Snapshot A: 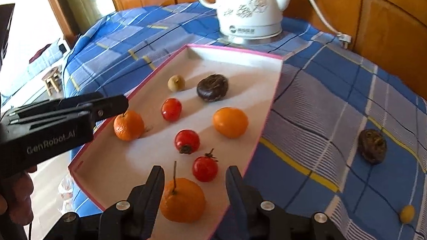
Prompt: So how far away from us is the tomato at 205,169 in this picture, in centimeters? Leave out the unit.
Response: 17.0

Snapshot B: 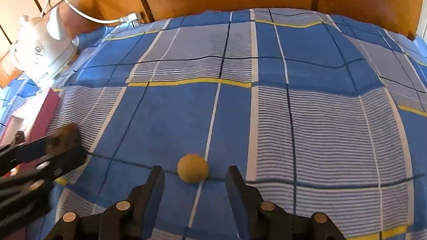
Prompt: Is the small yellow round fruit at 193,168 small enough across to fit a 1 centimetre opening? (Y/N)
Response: N

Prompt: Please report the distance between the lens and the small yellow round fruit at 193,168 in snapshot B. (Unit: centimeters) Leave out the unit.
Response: 13.7

